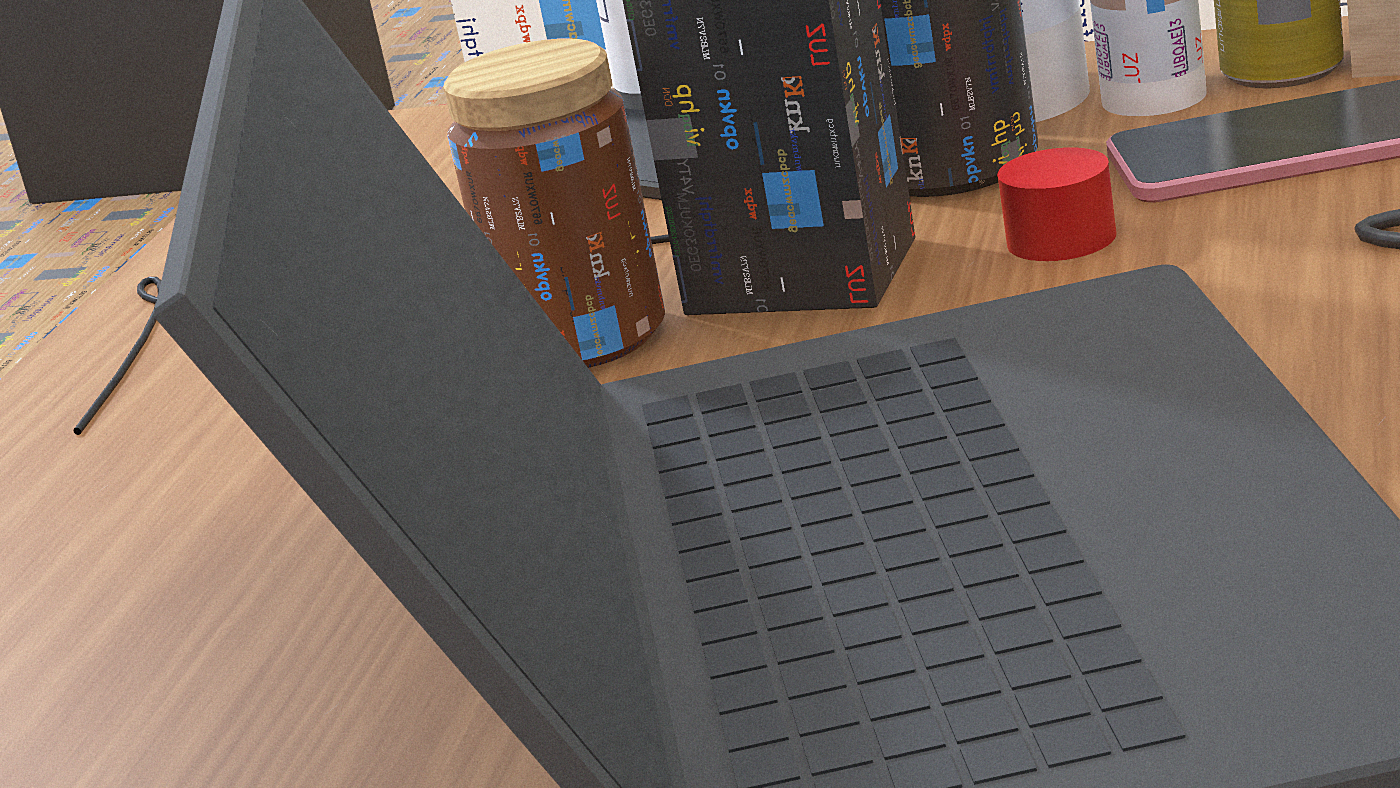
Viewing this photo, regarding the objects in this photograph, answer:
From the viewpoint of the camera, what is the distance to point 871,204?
90.7 cm

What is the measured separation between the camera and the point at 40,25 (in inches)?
140.53

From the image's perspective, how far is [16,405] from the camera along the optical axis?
977 mm

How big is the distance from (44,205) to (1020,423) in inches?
123.50

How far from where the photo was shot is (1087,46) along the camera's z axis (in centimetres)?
114.8

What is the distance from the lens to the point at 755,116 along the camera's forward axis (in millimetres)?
891

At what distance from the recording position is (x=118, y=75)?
3577 millimetres

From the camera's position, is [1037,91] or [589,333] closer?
[589,333]

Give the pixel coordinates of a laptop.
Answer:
(788, 496)

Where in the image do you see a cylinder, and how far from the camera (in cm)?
[1057,204], 91.2 cm

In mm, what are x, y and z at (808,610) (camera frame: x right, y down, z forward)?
(31, 62, 692)

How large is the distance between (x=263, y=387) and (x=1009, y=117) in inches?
21.48

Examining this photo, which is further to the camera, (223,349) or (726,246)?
(726,246)

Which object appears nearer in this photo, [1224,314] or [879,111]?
[1224,314]

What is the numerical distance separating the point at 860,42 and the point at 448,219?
0.626 ft

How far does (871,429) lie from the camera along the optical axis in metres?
0.790

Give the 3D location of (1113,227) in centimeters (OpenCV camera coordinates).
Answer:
(15.8, -6.4, 93.0)

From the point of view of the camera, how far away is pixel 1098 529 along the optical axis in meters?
0.707

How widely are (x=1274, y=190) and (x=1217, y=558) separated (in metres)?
0.305
